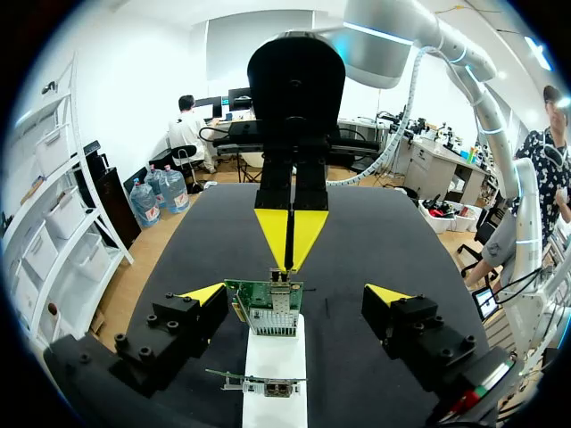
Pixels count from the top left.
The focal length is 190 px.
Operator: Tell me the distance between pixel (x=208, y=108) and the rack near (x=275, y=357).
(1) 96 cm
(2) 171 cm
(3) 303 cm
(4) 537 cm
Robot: (3) 303 cm
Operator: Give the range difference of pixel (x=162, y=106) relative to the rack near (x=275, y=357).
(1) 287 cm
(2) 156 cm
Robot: (2) 156 cm
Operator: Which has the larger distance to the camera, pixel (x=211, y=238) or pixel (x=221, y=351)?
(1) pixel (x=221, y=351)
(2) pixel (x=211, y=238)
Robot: (2) pixel (x=211, y=238)
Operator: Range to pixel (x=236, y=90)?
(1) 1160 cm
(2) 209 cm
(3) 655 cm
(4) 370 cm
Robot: (2) 209 cm
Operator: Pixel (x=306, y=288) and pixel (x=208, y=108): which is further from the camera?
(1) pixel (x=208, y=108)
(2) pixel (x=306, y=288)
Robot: (1) pixel (x=208, y=108)
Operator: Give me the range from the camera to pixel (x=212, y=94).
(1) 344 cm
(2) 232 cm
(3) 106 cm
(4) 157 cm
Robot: (2) 232 cm
